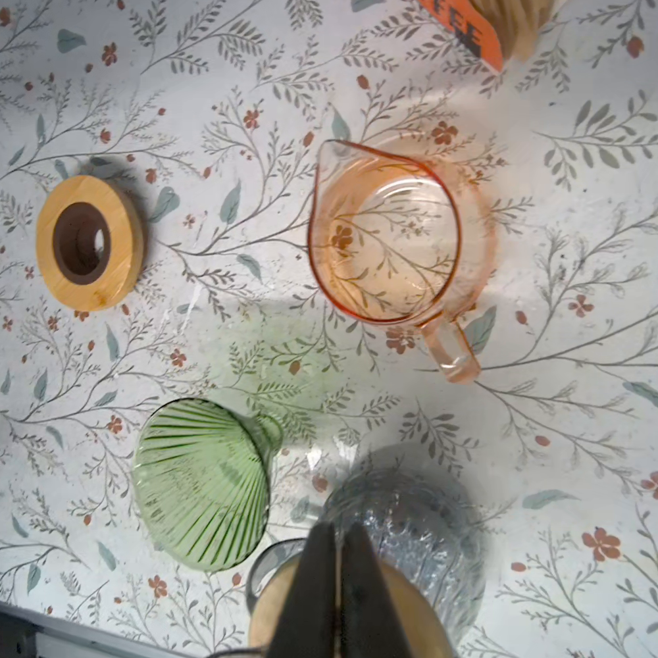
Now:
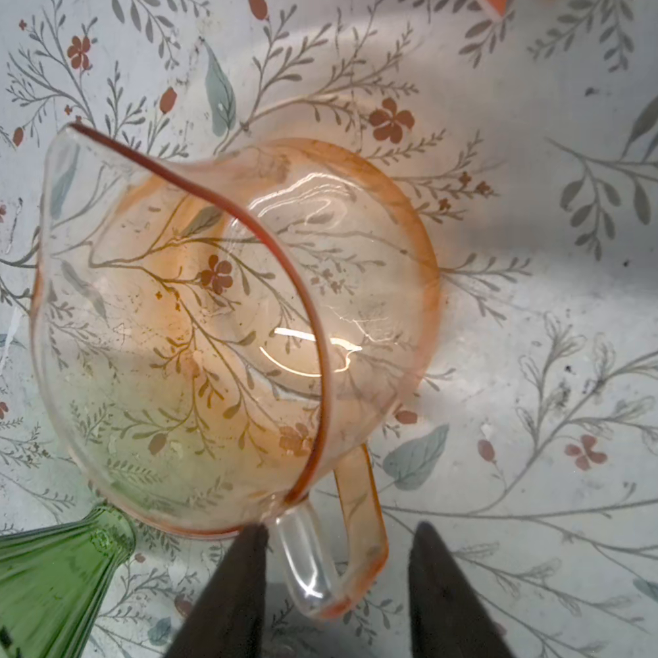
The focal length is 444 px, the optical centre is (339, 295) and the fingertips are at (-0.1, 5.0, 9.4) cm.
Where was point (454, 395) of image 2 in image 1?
[497, 286]
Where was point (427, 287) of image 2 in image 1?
[474, 222]
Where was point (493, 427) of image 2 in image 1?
[523, 301]
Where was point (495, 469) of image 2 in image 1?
[527, 328]
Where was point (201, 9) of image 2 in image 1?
[328, 87]
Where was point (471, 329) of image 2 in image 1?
[502, 243]
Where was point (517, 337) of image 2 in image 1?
[530, 243]
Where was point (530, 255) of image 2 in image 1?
[531, 194]
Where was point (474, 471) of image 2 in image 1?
[515, 332]
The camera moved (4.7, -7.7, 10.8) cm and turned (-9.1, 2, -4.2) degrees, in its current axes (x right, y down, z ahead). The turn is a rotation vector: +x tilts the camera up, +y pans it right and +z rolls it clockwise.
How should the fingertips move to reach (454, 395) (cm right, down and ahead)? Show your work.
In image 1: (497, 286)
Lens distortion: small
Without the rotation = (497, 286) rotated by (9.1, -2, 4.2) degrees = (485, 226)
Disparity in y = 226 − 395 = -169 px
Pixels from centre = 226 − 295 = -69 px
Depth = (focal length × move down − pixels from centre × move ahead) / disparity = (444 × (-7.7) − (-69) × 10.8) / (-169) = (-3418.8 − (-745.2)) / (-169) = -2673.6 / (-169) = 15.8 cm
Right of the camera ≈ 4.1 cm
Down from the camera ≈ 3.4 cm
Offset = (right, down, depth) − fingertips = (4.1, 3.4, 15.8) − (-0.1, 5.0, 9.4) = (4.2, -1.6, 6.4) cm
Would the fingertips close on that exact spot? no
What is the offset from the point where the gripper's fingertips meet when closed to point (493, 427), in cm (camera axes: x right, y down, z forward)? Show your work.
In image 1: (523, 301)
Lens distortion: small
Without the rotation = (523, 301) rotated by (9.1, -2, 4.2) degrees = (508, 243)
Disparity in y = 243 − 427 = -184 px
Pixels from centre = 243 − 295 = -52 px
Depth = (focal length × move down − pixels from centre × move ahead) / disparity = (444 × (-7.7) − (-52) × 10.8) / (-184) = (-3418.8 − (-561.6)) / (-184) = -2857.2 / (-184) = 15.5 cm
Right of the camera ≈ 5.4 cm
Down from the camera ≈ 4.3 cm
Offset = (right, down, depth) − fingertips = (5.4, 4.3, 15.5) − (-0.1, 5.0, 9.4) = (5.5, -0.7, 6.1) cm
Would the fingertips close on that exact spot? no
